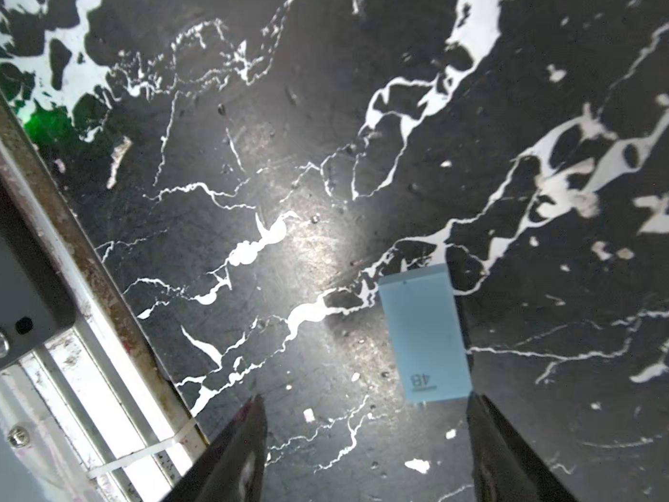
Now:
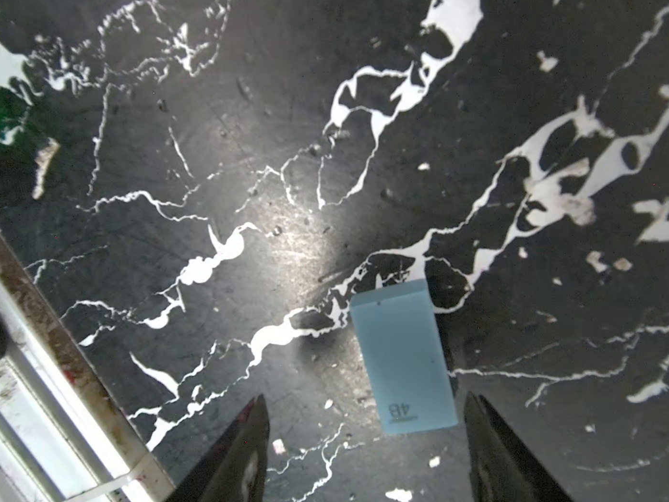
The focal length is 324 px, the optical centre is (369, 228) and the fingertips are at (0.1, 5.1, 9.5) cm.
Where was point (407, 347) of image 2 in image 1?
[428, 325]
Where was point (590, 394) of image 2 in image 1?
[595, 373]
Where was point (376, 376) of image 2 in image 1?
[400, 352]
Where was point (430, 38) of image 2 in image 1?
[453, 53]
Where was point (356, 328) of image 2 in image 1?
[383, 307]
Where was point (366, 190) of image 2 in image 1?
[395, 184]
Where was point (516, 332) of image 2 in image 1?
[527, 314]
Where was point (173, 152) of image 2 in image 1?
[228, 149]
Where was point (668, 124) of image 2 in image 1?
[665, 128]
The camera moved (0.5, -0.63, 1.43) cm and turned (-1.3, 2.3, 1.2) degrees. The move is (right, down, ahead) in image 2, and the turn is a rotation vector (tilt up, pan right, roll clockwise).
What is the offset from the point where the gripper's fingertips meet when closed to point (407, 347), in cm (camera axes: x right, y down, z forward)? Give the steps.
In image 1: (428, 325)
Lens distortion: small
Corrected for the turn = (428, 325) rotated by (1.3, -2.3, -1.2) degrees = (416, 315)
Parallax in y = 315 - 347 = -32 px
Pixels from centre = 315 - 228 = 87 px
Depth = (focal length × move down - pixels from centre × move ahead) / parallax = (324 × (-0.63) - 87 × 1.43) / (-32) = (-204.12 - 124.41) / (-32) = -328.53 / (-32) = 10.3 cm
Right of the camera ≈ 1.2 cm
Down from the camera ≈ 3.5 cm
From the fingertips = (right, down, depth) - fingertips = (1.2, 3.5, 10.3) - (0.1, 5.1, 9.5) = (1.1, -1.6, 0.8) cm
If I closed now, would that point be between the fingertips? maybe
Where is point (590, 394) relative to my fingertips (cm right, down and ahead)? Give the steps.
In image 1: (595, 373)
Lens distortion: small
Corrected for the turn = (595, 373) rotated by (1.3, -2.3, -1.2) degrees = (577, 356)
Parallax in y = 356 - 394 = -38 px
Pixels from centre = 356 - 228 = 128 px
Depth = (focal length × move down - pixels from centre × move ahead) / parallax = (324 × (-0.63) - 128 × 1.43) / (-38) = (-204.12 - 183.04) / (-38) = -387.16 / (-38) = 10.2 cm
Right of the camera ≈ 7.0 cm
Down from the camera ≈ 4.9 cm
From the fingertips = (right, down, depth) - fingertips = (7.0, 4.9, 10.2) - (0.1, 5.1, 9.5) = (6.9, -0.2, 0.7) cm
If I closed now, would that point be between the fingertips? no
